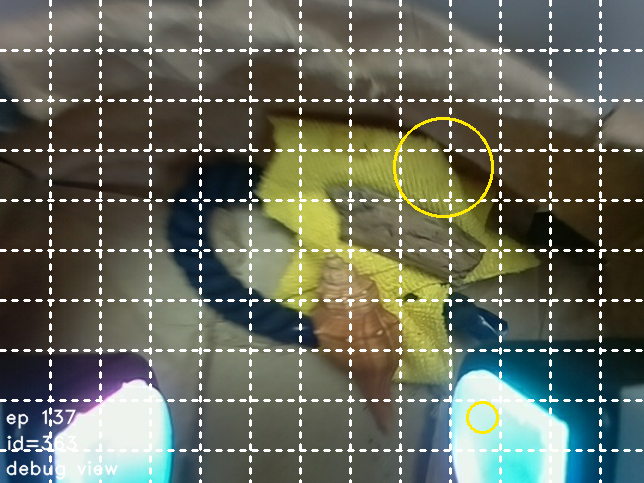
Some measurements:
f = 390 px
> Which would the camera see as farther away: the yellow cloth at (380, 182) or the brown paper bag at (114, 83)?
yellow cloth
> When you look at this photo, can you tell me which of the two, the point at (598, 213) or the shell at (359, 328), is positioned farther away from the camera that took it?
shell at (359, 328)
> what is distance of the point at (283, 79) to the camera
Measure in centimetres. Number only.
11.4
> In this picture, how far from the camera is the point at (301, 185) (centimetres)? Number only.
15.6
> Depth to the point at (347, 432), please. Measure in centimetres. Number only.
17.1
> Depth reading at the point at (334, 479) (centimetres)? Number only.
16.6
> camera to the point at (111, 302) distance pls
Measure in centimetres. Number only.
16.7
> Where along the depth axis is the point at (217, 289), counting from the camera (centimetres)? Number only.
15.9
